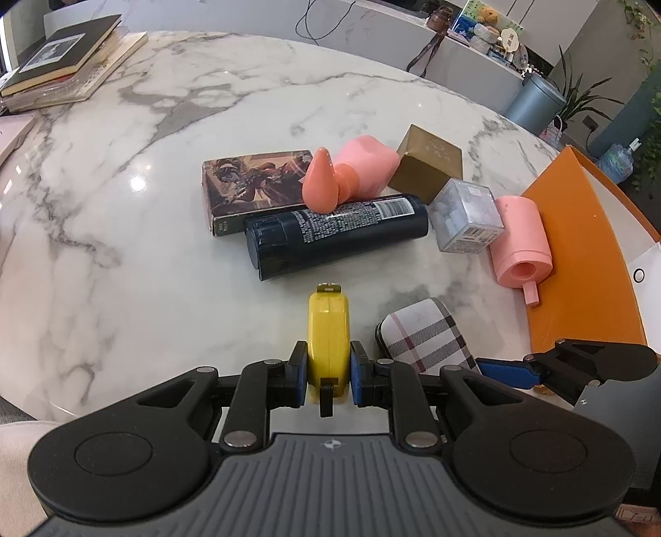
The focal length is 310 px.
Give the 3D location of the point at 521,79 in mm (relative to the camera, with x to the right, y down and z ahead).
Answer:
(1069, -1100, 1229)

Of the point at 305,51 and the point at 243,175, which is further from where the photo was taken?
the point at 305,51

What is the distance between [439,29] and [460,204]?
1.570 m

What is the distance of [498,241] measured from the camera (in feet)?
0.819

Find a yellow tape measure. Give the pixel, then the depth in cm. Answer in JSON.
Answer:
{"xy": [329, 331], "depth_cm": 13.9}

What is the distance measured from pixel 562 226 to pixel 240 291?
0.280 metres

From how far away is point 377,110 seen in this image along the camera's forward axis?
1.107 feet

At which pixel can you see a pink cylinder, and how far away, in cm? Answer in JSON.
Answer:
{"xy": [519, 244], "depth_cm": 22.6}

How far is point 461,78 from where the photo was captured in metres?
1.338

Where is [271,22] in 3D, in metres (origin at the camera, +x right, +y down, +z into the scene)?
(-0.305, -1.277, 1.149)

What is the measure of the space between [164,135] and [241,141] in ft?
0.254

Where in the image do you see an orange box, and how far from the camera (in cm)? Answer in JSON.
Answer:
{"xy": [578, 256], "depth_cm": 20.2}

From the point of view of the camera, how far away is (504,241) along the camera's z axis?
24.0 cm

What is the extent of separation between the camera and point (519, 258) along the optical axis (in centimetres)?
22.1

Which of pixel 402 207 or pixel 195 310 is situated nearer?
pixel 195 310

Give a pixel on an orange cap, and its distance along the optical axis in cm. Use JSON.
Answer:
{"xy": [355, 174], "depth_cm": 20.4}

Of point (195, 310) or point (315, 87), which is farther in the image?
point (315, 87)

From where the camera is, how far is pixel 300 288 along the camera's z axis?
204 millimetres

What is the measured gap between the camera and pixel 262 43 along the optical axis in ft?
1.230

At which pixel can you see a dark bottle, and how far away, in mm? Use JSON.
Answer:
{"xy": [335, 234], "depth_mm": 195}

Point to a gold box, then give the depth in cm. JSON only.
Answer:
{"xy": [428, 161], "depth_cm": 23.9}

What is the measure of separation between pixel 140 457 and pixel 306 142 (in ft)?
0.926

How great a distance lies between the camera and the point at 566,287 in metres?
0.213
